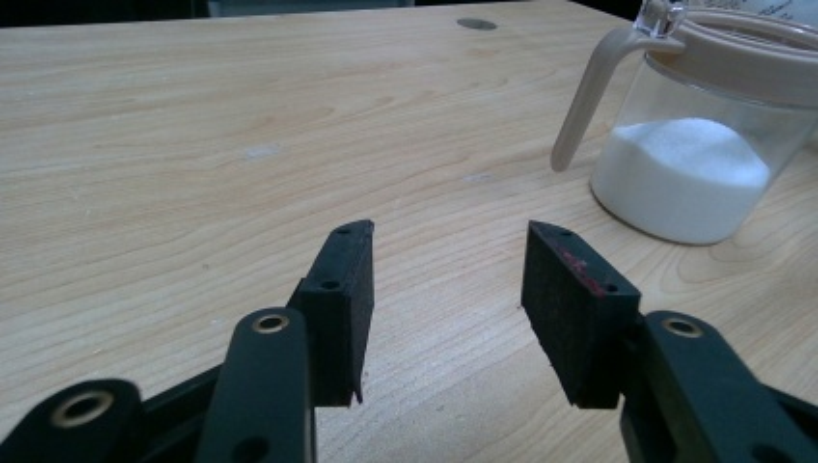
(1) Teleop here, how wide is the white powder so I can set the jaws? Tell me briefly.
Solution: Looks like 2.9 in.
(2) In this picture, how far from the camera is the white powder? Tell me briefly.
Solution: That's 7.7 in.
